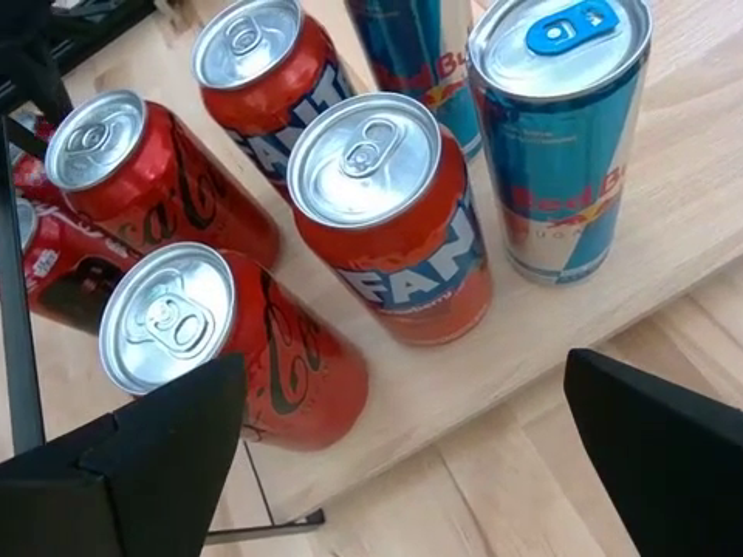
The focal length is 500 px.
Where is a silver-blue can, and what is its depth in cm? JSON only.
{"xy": [559, 51], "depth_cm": 14.7}
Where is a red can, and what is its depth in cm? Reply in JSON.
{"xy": [202, 307], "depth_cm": 16.3}
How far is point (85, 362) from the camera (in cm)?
39.1
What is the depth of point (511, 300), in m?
0.26
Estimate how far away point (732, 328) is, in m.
0.26
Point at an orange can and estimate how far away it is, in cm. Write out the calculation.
Position in the image: (380, 191)
Endpoints: (305, 241), (471, 203)
Size in pixels = √((471 − 305)² + (241 − 203)²) = 170 px
Physical size ≈ 5.9 cm
Distance = focal length × physical size ÷ size in pixels = 500 × 5.9 ÷ 170 = 17.4 cm
